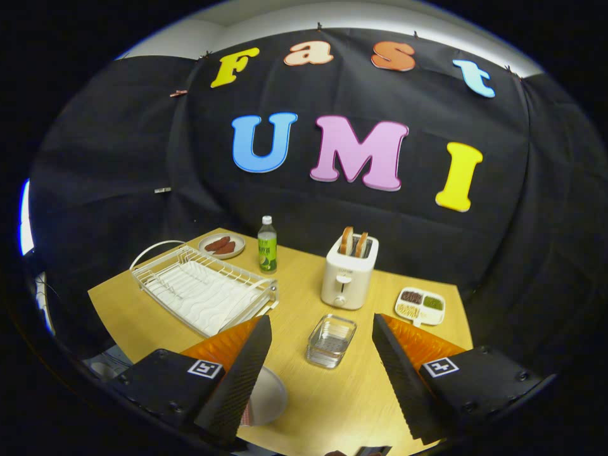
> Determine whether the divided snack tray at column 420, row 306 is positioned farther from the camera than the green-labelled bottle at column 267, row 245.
nope
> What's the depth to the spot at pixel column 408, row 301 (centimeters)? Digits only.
49.5
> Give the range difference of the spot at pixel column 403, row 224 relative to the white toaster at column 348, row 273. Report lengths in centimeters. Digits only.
26.5
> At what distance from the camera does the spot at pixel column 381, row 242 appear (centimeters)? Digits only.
78.4
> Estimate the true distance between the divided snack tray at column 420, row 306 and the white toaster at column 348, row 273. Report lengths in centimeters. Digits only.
24.4
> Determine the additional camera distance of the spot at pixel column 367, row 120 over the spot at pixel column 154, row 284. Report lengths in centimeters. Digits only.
12.0
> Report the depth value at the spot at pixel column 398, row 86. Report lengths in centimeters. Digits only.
54.2
